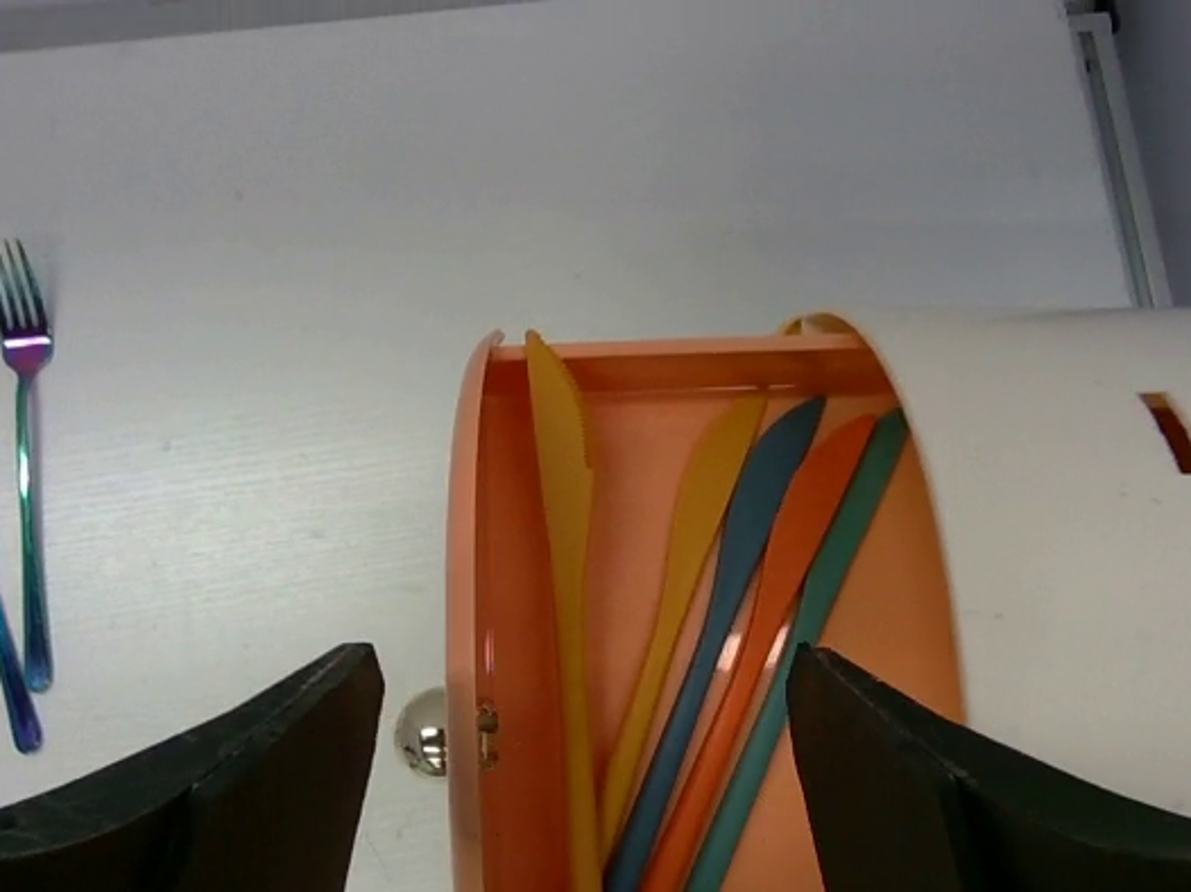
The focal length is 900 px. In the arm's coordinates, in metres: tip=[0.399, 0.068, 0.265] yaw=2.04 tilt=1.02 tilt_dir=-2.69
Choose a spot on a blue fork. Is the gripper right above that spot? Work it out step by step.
Blue fork: pixel (26, 329)
Where the gripper would land: (569, 677)
Error right in the picture ≈ -0.258 m
Error up in the picture ≈ 0.163 m
Picture right, in the arm's axes = (cos(yaw), sin(yaw)) = (cos(2.04), sin(2.04)) = (-0.452, 0.892)
Picture up, in the arm's axes = (-sin(yaw), cos(yaw)) = (-0.892, -0.452)
Move = error right * picture right + error up * picture up = -0.258 * (-0.452, 0.892) + 0.163 * (-0.892, -0.452) = (-0.029, -0.304) m
New position = tip + move = (0.399, 0.068) + (-0.029, -0.304) = (0.370, -0.236) m
Length of the move = sqrt((-0.029)^2 + (-0.304)^2) = 0.305 m
Lined up (within 0.02 m)? 0.305 >= 0.02, so no
